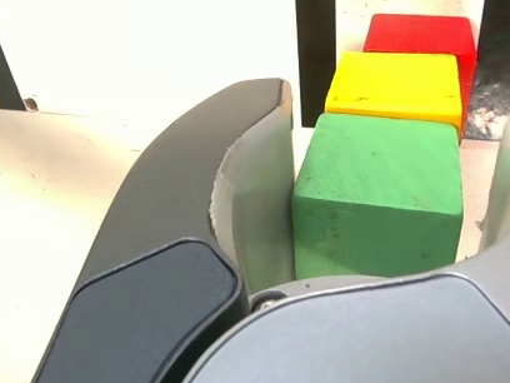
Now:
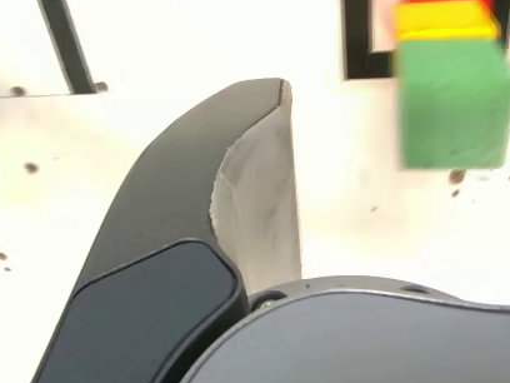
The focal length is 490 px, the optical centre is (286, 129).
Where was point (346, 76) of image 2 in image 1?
[302, 124]
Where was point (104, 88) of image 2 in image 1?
[33, 105]
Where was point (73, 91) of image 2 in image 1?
[0, 106]
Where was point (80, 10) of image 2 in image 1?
[0, 16]
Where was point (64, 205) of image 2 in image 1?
[3, 222]
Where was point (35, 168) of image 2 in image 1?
out of view
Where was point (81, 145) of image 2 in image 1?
[15, 163]
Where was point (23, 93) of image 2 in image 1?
out of view
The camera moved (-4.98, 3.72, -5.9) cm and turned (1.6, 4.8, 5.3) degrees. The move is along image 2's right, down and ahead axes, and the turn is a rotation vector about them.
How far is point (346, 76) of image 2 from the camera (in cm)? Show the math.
In image 1: (302, 124)
Lens distortion: small
With the camera's turn undone = (302, 124) rotated by (-1.6, -4.8, -5.3) degrees = (261, 138)
Shift in x = 261 − 346 = -85 px
Pixels from centre = 261 − 286 = -25 px
Depth = (focal length × move right − pixels from centre × move ahead) ÷ shift = (490 × (-4.98) − (-25) × (-5.9)) ÷ (-85) = (-2440.2 − 147.5) ÷ (-85) = -2587.7 ÷ (-85) = 30.4 cm
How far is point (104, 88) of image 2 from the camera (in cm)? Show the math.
In image 1: (33, 105)
Lens distortion: small
With the camera's turn undone = (33, 105) rotated by (-1.6, -4.8, -5.3) degrees = (-22, 144)
Shift in x = -22 − 104 = -126 px
Pixels from centre = -22 − 286 = -308 px
Depth = (focal length × move right − pixels from centre × move ahead) ÷ shift = (490 × (-4.98) − (-308) × (-5.9)) ÷ (-126) = (-2440.2 − 1817.2) ÷ (-126) = -4257.4 ÷ (-126) = 33.8 cm
